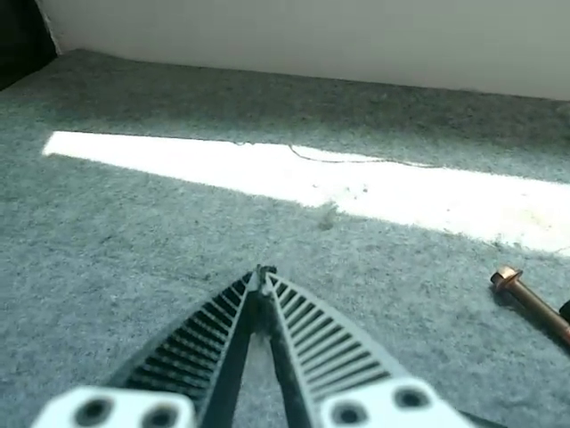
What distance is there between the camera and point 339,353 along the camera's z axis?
0.089 metres

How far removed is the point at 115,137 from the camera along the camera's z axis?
39.6 centimetres

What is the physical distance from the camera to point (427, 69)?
426 mm

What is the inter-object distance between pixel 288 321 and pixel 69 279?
22.7 centimetres

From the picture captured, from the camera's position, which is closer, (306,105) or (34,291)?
(34,291)

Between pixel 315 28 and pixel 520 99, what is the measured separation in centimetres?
22.4

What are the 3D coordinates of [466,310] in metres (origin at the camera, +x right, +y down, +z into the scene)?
(0.109, 0.059, 0.244)

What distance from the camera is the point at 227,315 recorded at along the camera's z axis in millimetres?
107

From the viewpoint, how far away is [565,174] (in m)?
0.327

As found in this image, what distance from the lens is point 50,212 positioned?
0.324 meters

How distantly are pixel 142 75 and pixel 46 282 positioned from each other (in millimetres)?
303

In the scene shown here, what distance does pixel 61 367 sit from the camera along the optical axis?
0.757ft

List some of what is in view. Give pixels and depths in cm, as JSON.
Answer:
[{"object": "bolt", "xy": [530, 304], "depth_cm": 23.7}]

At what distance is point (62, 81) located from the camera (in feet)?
1.598

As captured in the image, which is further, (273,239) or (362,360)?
(273,239)

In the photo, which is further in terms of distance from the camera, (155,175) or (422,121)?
(422,121)

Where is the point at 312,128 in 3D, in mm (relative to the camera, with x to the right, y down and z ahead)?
(26, -82, 390)

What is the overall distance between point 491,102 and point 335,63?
0.549 feet
